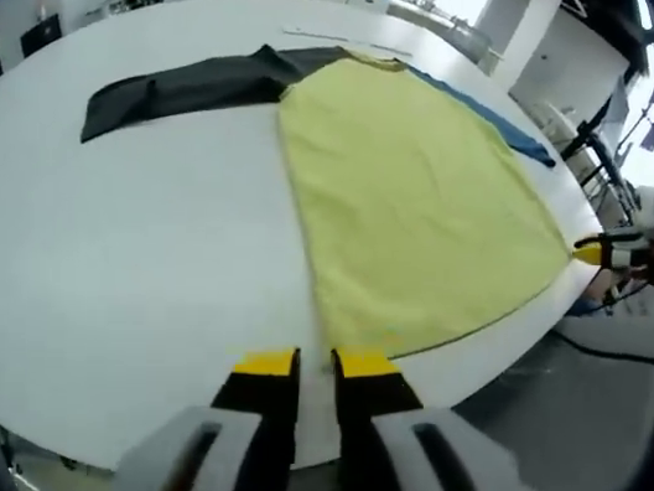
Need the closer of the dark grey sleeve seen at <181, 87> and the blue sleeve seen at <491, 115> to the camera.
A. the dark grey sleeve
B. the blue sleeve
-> A
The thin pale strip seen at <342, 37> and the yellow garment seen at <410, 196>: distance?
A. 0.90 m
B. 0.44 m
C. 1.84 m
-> B
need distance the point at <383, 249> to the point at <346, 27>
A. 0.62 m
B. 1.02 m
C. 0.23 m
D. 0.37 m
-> A
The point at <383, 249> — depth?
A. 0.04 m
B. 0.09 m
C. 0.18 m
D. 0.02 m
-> C
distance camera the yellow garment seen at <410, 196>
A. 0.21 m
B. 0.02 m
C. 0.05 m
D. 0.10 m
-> A
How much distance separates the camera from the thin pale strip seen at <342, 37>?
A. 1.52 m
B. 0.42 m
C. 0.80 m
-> B
